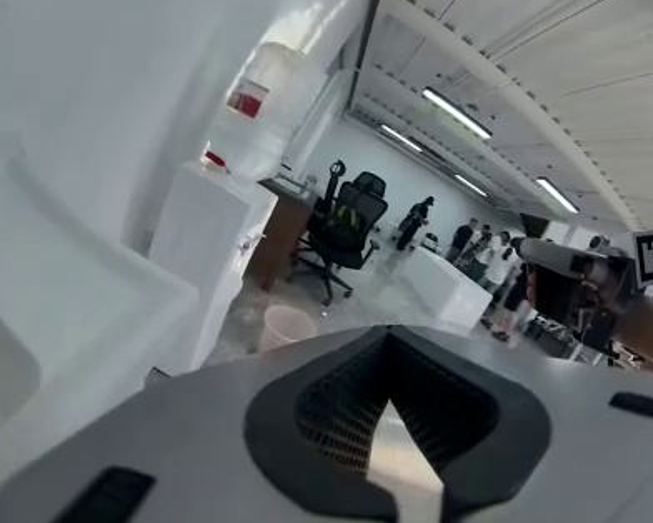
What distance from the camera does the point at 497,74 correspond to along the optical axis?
5.791 ft

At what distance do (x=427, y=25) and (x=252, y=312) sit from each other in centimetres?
296.6

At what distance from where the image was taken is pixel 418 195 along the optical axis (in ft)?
15.152

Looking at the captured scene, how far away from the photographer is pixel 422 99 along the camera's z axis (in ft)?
11.143

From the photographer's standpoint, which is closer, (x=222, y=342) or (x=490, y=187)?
(x=222, y=342)

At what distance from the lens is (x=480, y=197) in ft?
14.697

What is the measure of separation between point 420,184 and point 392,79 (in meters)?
2.077

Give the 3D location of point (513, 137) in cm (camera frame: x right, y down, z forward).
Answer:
(283.3, -182.8, 285.4)

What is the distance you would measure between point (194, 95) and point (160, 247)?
0.552m

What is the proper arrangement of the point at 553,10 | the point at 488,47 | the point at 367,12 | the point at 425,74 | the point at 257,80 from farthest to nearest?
the point at 425,74 > the point at 367,12 > the point at 488,47 > the point at 553,10 > the point at 257,80

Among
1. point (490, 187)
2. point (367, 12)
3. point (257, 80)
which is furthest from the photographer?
point (490, 187)

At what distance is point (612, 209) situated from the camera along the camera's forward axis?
2351mm

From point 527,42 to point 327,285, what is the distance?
112.72 inches

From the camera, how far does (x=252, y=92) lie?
0.661 m

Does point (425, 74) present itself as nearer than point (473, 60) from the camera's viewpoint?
No

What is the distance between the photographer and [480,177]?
428.7 cm

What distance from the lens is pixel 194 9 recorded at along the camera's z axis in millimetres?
483

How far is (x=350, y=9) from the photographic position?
1448mm

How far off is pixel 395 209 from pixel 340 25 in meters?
3.559

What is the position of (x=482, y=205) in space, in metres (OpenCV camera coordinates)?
(3.240, -1.084, 4.541)

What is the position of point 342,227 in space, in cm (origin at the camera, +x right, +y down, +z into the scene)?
(13.9, -30.8, 230.3)

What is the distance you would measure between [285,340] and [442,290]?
2761 millimetres

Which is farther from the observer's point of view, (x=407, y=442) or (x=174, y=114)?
(x=407, y=442)
